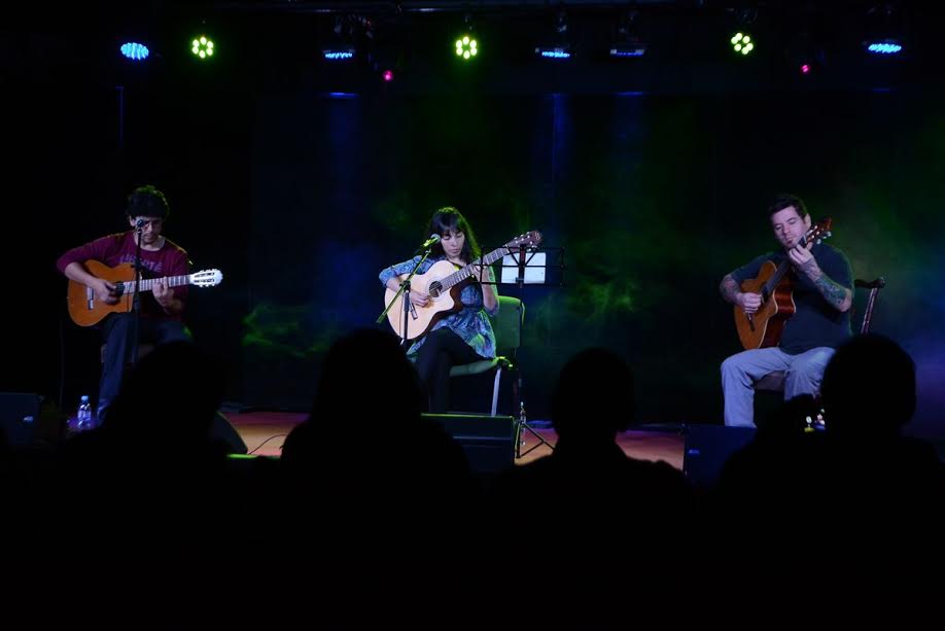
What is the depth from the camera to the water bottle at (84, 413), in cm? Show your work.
Opposite edges: (83, 395), (85, 430)
Actual size across the view: about 24.7 cm
Apparent size = sqrt((85 - 83)^2 + (430 - 395)^2) = 35 px
Focal length: about 830 px
Depth = focal length * actual size / apparent size = 830 * 24.7 / 35 = 585.7 cm
